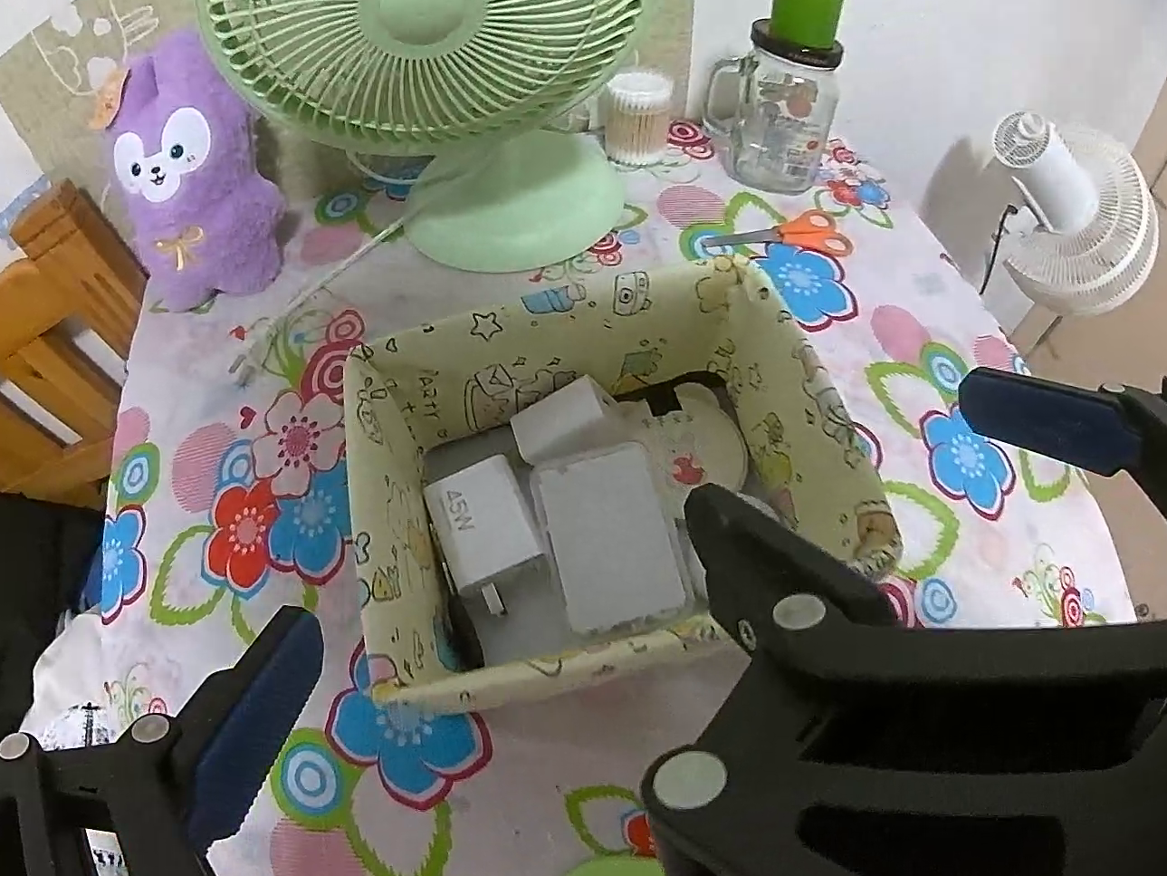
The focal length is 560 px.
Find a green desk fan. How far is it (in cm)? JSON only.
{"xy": [434, 5], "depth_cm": 16.9}
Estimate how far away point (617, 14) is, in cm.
19.9
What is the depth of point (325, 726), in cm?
25.2
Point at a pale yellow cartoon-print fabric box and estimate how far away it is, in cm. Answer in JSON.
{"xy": [444, 367], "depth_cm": 24.8}
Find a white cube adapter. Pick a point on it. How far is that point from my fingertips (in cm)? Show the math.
Where the fingertips would meet: at (538, 600), depth ≈ 13.1 cm
White cube adapter: at (557, 418), depth ≈ 26.5 cm
Forward = object depth - fingertip depth = 26.5 - 13.1 = 13.4 cm
Right of the fingertips ≈ 0.9 cm
Down from the fingertips ≈ -5.3 cm
Total distance = √(forward² + right² + down²) = √(13.4² + 0.9² + (-5.3)²) = 14.4 cm
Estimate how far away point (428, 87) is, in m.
0.213
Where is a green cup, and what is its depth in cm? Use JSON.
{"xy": [806, 15], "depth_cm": 26.2}
